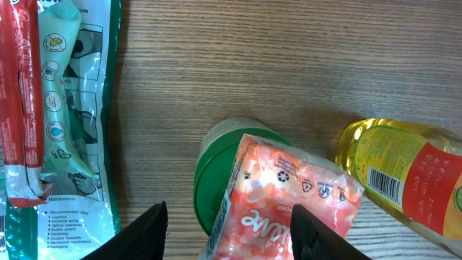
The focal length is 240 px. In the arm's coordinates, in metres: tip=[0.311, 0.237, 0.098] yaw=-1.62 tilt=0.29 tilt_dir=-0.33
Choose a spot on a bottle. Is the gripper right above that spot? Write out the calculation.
Bottle: at (400, 155)
Going straight down, the gripper lands at: (228, 215)
Error right in the image ≈ 0.111 m
Error up in the image ≈ 0.011 m
Image right, in the arm's axes = (cos(yaw), sin(yaw)) = (cos(-1.62), sin(-1.62)) = (-0.049, -0.999)
Image up, in the arm's axes = (-sin(yaw), cos(yaw)) = (0.999, -0.049)
Move = error right × image right + error up × image up = 0.111 × (-0.049, -0.999) + 0.011 × (0.999, -0.049) = (0.006, -0.111) m
New position = tip + move = (0.311, 0.237) + (0.006, -0.111) = (0.317, 0.126) m
Distance to move = √(0.006² + (-0.111)²) = 0.111 m
Lined up (within 0.02 m)? 0.111 ≥ 0.02, so no
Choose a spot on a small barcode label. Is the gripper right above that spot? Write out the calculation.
Small barcode label: at (388, 186)
Going straight down, the gripper lands at: (228, 215)
Error right in the image ≈ 0.107 m
Error up in the image ≈ -0.009 m, after correcting for the viewing angle (in raw pixels, the point is above the landing spot)
Image right, in the arm's axes = (cos(yaw), sin(yaw)) = (cos(-1.62), sin(-1.62)) = (-0.049, -0.999)
Image up, in the arm's axes = (-sin(yaw), cos(yaw)) = (0.999, -0.049)
Move = error right × image right + error up × image up = 0.107 × (-0.049, -0.999) + (-0.009) × (0.999, -0.049) = (-0.014, -0.106) m
New position = tip + move = (0.311, 0.237) + (-0.014, -0.106) = (0.297, 0.131) m
Distance to move = √((-0.014)² + (-0.106)²) = 0.107 m
Lined up (within 0.02 m)? 0.107 ≥ 0.02, so no
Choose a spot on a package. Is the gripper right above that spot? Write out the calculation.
Package: at (283, 177)
Going straight down, the gripper lands at: (228, 215)
Error right in the image ≈ 0.021 m
Error up in the image ≈ 0.016 m
Image right, in the arm's axes = (cos(yaw), sin(yaw)) = (cos(-1.62), sin(-1.62)) = (-0.049, -0.999)
Image up, in the arm's axes = (-sin(yaw), cos(yaw)) = (0.999, -0.049)
Move = error right × image right + error up × image up = 0.021 × (-0.049, -0.999) + 0.016 × (0.999, -0.049) = (0.015, -0.022) m
New position = tip + move = (0.311, 0.237) + (0.015, -0.022) = (0.326, 0.215) m
Distance to move = √(0.015² + (-0.022)²) = 0.027 m
Lined up (within 0.02 m)? 0.027 ≥ 0.02, so no
